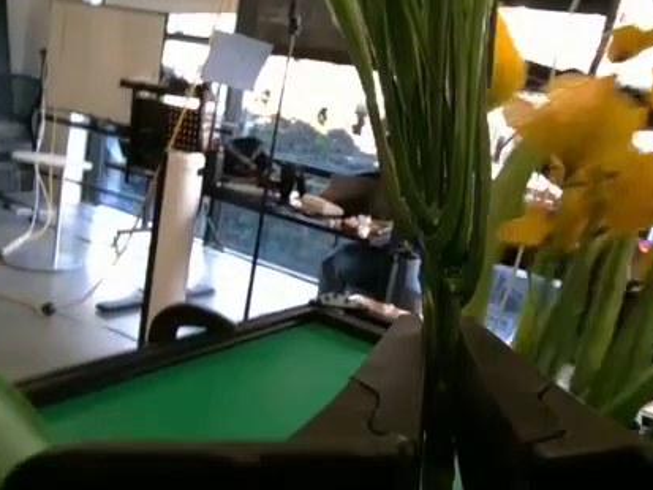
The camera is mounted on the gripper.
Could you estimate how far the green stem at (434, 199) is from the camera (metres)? 0.093 metres
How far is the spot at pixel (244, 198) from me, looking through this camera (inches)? 89.6 inches
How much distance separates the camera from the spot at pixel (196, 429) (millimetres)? 393 millimetres
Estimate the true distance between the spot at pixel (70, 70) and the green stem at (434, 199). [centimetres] 464.9 centimetres
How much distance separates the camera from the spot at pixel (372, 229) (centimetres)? 212.7 centimetres
